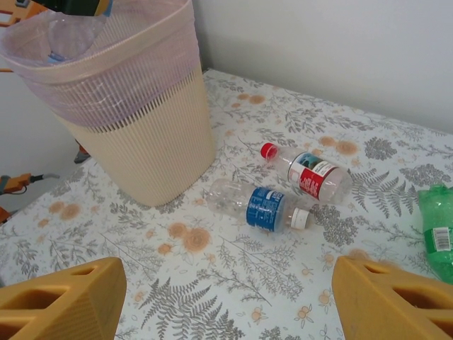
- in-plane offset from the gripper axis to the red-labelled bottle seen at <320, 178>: 14.4cm to the right; 13.3cm down.
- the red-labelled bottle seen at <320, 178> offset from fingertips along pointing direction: 31.4cm.
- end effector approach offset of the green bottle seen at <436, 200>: 25.9cm.
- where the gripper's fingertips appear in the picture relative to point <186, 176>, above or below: Below.
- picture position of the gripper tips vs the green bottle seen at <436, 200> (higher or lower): Lower.
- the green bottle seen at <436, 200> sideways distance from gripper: 29.2cm to the right.
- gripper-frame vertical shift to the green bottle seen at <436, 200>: 13.8cm down.
